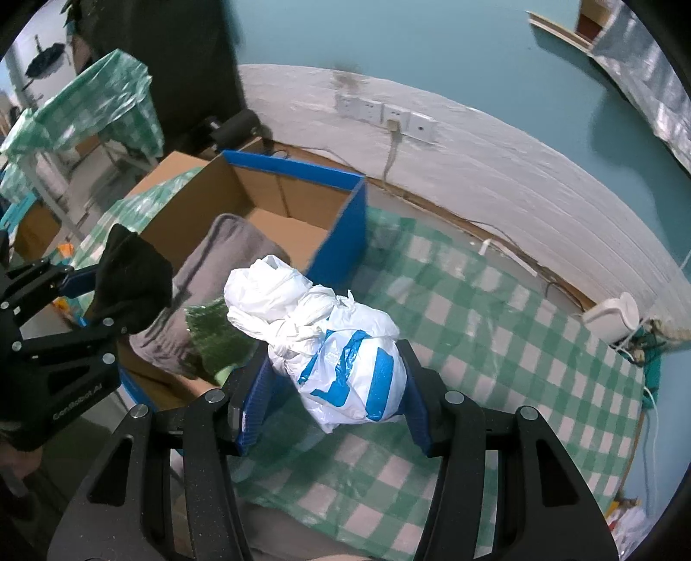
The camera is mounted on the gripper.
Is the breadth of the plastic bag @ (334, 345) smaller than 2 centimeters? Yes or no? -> no
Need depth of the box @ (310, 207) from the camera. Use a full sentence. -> The box @ (310, 207) has a depth from the camera of 34.3 centimeters.
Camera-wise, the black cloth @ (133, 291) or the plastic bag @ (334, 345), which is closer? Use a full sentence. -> Between the black cloth @ (133, 291) and the plastic bag @ (334, 345), the one that comes first in depth is the plastic bag.
